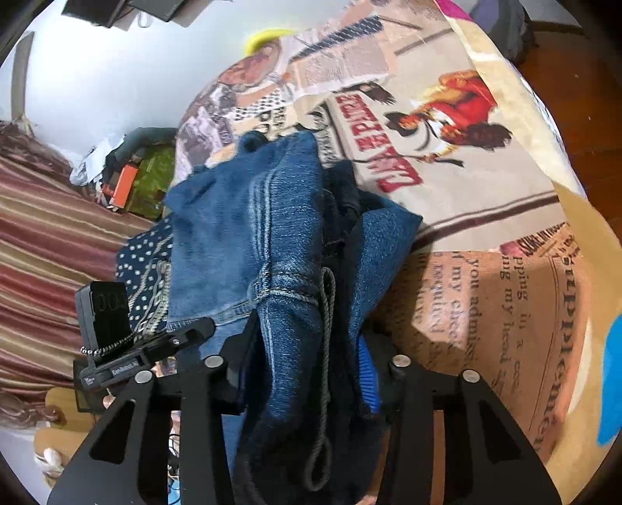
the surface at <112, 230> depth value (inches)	52.9
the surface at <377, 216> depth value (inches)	4.7
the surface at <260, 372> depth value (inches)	3.4
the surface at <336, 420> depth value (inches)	3.5
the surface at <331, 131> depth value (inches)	10.3
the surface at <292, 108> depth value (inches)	14.1
